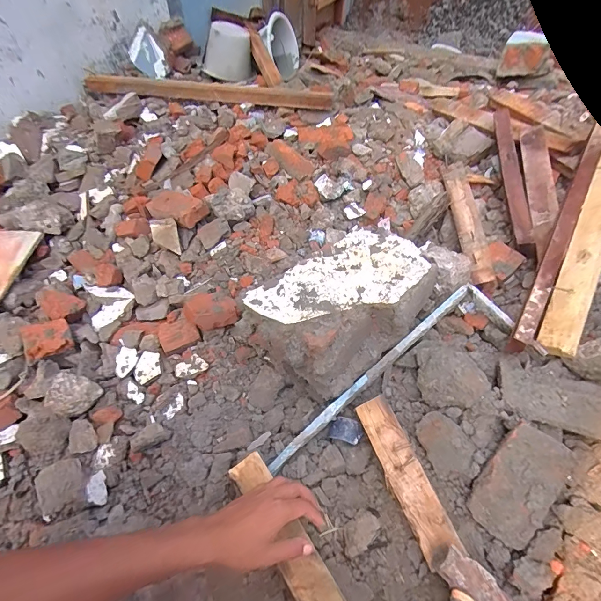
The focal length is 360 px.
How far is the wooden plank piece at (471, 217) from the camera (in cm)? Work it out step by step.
Edges: (452, 165), (485, 285)
True size ≈ 30.8 cm
Size in pixels = √((485 − 452)² + (285 − 165)²) = 124 px
Depth = focal length × true size ÷ size in pixels = 360 × 30.8 ÷ 124 = 89.4 cm
